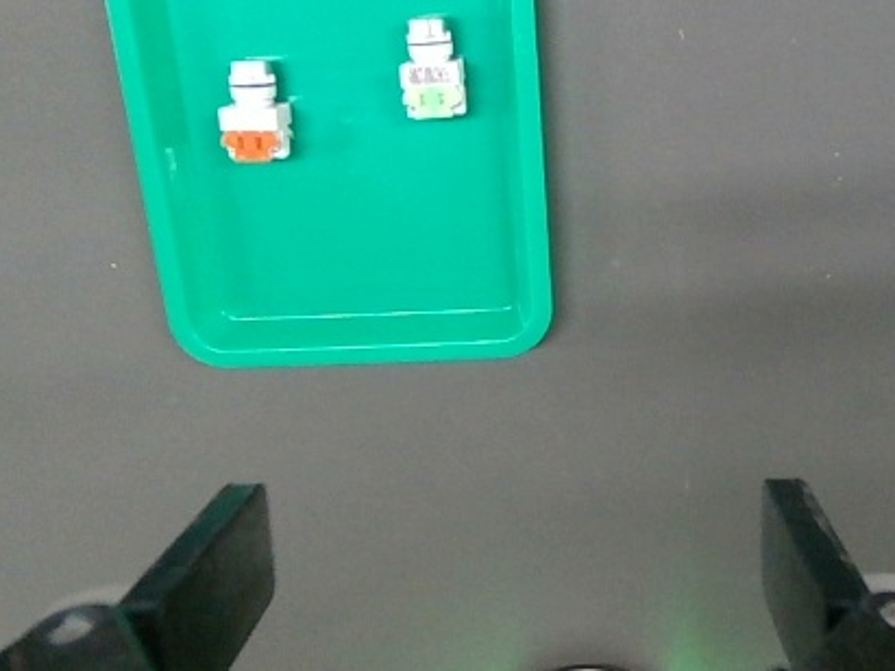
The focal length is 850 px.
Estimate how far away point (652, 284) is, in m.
0.592
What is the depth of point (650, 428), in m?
0.623
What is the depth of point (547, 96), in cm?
55.8
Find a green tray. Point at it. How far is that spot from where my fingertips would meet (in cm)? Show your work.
Where the fingertips would meet: pixel (520, 537), depth ≈ 16.4 cm
Green tray: pixel (388, 242), depth ≈ 58.6 cm
Ahead = object depth - fingertip depth = 58.6 - 16.4 = 42.2 cm
Right of the fingertips ≈ -11.7 cm
Down from the fingertips ≈ -4.5 cm
Distance = √(ahead² + right² + down²) = √(42.2² + (-11.7)² + (-4.5)²) = 44.0 cm
